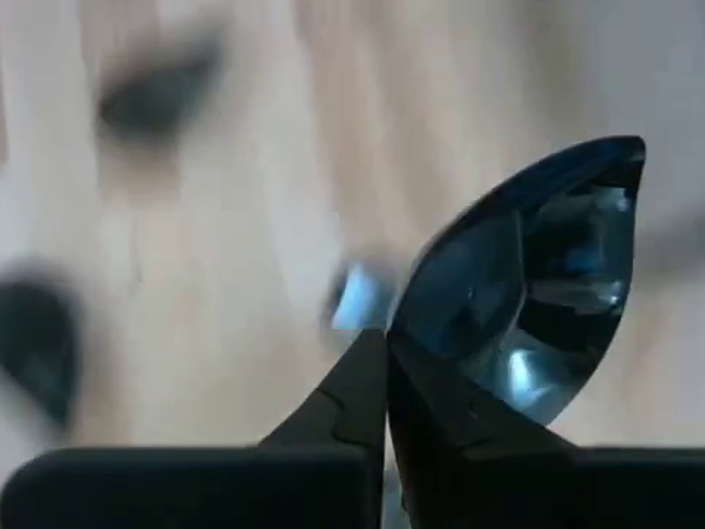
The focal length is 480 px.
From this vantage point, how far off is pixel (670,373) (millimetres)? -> I'd estimate 318 millimetres.
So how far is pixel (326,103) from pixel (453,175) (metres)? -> Around 0.093 metres, point to point.
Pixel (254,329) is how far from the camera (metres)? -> Close to 0.269 metres.
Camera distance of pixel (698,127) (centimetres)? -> The depth is 36.3 centimetres.
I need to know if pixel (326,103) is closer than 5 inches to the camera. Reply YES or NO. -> NO
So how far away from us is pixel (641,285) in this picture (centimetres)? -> I'd estimate 32.6 centimetres.
